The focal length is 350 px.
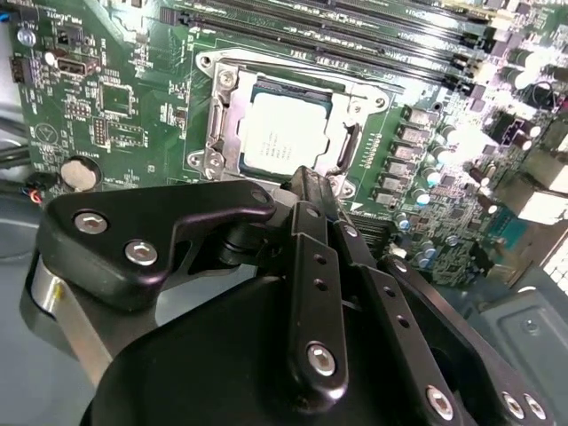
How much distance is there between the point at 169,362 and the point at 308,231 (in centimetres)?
5.9

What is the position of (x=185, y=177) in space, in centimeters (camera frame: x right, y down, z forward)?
(-5.9, -2.0, 21.4)

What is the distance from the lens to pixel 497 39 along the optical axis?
0.159m

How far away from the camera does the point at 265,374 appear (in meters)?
0.066

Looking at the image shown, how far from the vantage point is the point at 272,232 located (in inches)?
4.45

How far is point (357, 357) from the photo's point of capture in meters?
0.079

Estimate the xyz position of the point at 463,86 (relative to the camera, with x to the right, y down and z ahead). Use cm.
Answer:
(9.0, -6.1, 17.3)

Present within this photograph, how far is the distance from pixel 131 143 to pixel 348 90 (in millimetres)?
125

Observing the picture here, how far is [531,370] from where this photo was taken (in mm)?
174

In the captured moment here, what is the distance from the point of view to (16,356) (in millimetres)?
177

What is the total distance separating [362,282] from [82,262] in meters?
0.069

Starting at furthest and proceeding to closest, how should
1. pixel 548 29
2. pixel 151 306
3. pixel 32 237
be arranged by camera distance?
pixel 32 237 → pixel 548 29 → pixel 151 306

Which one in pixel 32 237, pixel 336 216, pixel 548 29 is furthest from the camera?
pixel 32 237

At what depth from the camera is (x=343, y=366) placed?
6.6 centimetres

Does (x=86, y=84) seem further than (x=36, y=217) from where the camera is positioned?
No

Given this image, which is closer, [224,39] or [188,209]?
[188,209]

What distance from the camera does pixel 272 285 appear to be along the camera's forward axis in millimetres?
88

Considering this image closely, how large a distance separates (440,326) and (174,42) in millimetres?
170

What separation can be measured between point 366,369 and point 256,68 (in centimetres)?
15.0

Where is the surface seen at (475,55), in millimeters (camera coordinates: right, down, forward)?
(92, -74, 167)

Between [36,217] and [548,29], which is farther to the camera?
[36,217]

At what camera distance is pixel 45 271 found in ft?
0.241

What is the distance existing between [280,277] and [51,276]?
0.170 ft
